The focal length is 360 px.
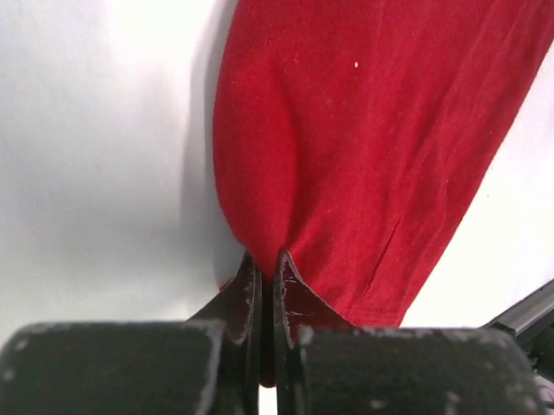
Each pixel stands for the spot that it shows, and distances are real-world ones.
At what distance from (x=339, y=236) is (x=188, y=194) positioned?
0.07 metres

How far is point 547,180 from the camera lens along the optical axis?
31.3cm

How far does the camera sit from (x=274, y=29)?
0.12 meters

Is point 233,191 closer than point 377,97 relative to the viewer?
Yes

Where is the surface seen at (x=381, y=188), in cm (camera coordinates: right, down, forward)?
(5.1, -1.0, 18.1)

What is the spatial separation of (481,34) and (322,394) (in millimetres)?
215

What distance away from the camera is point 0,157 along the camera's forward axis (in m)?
0.10

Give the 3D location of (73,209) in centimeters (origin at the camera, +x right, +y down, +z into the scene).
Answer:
(-6.2, 0.0, 10.9)

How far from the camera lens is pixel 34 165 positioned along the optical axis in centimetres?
10.0

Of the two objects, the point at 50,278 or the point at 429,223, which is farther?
the point at 429,223

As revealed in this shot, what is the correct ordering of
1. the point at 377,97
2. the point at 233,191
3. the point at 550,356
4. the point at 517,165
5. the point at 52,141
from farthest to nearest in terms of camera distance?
the point at 550,356 → the point at 517,165 → the point at 377,97 → the point at 233,191 → the point at 52,141

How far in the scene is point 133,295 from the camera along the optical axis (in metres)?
0.13

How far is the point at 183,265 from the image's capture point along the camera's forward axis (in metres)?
0.14

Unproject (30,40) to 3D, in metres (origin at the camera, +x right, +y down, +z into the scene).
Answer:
(-0.062, -0.042, 0.091)

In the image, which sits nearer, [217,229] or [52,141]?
[52,141]

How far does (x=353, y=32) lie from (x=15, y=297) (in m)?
0.14

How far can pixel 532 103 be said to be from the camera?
25.1 centimetres

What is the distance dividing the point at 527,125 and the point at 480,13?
0.12 meters

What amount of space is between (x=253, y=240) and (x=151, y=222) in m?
0.04

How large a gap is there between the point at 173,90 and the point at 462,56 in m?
0.15

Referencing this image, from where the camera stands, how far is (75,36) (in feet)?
0.31

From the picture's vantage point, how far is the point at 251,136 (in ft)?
0.42

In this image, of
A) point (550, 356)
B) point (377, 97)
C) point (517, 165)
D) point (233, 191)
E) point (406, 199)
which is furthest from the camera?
point (550, 356)
